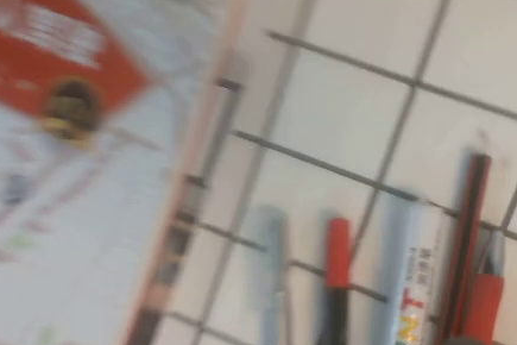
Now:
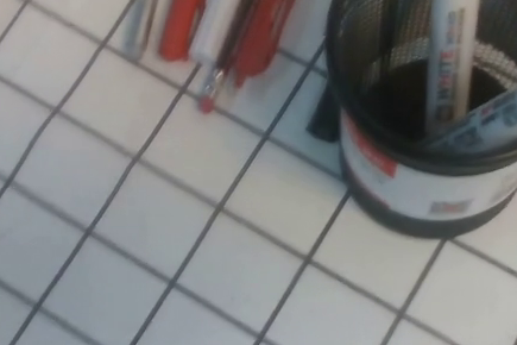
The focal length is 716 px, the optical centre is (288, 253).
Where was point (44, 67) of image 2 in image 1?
out of view
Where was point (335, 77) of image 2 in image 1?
out of view
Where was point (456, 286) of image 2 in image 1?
out of view
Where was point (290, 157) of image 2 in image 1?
out of view
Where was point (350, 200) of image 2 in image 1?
out of view
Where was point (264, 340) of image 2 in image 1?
out of view
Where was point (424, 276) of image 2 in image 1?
out of view
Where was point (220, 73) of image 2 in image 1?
out of view
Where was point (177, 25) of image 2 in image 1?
out of view
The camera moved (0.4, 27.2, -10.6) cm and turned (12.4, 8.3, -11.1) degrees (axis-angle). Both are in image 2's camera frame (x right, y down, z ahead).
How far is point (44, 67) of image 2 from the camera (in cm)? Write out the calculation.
In image 1: out of view, so can't triangulate
Depth by eye: about 35.6 cm
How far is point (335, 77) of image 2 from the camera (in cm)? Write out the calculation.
In image 1: out of view, so can't triangulate
Depth by eye: about 23.3 cm
